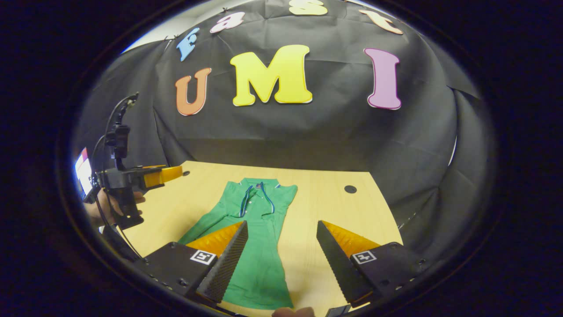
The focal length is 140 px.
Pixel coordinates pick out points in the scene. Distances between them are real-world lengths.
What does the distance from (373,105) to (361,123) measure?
0.104 metres

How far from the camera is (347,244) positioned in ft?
0.281

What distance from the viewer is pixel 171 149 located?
761 millimetres

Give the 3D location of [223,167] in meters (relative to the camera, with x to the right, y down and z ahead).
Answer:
(-0.318, 0.031, 0.712)

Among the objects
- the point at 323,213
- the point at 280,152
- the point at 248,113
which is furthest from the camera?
the point at 280,152

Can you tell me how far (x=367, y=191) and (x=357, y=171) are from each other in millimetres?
163

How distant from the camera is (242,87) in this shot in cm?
50.5

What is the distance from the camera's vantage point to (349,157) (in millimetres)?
586

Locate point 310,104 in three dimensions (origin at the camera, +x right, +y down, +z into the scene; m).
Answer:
(0.107, -0.246, 0.483)

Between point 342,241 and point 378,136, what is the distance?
22.26 inches

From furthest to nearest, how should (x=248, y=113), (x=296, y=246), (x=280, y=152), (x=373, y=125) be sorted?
1. (x=280, y=152)
2. (x=248, y=113)
3. (x=373, y=125)
4. (x=296, y=246)

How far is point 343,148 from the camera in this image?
560mm

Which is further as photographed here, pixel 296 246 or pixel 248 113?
pixel 248 113

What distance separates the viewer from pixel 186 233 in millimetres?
304

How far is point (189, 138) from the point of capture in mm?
675

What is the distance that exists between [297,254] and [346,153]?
49.1 centimetres

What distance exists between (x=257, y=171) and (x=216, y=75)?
23.05 inches

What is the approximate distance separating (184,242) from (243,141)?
1.727 ft

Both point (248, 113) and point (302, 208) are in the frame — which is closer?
point (302, 208)

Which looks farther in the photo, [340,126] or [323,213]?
[340,126]

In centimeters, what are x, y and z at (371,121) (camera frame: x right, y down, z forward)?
(35.1, -18.1, 45.3)

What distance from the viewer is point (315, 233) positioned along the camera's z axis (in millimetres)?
345

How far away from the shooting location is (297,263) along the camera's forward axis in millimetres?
257
